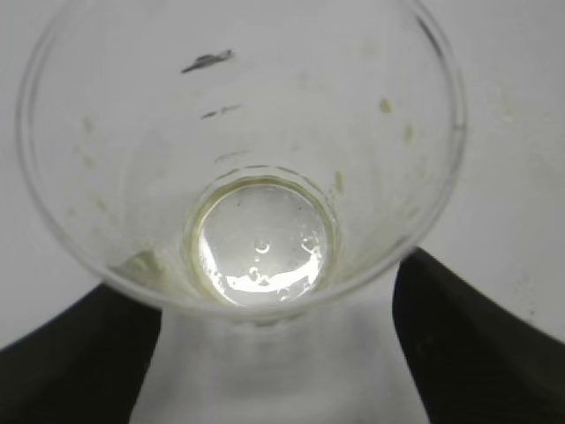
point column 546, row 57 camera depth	0.204 metres
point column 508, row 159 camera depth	0.182 metres
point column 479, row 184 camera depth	0.178 metres
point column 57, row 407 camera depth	0.064 metres
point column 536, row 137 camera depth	0.186 metres
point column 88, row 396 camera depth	0.076 metres
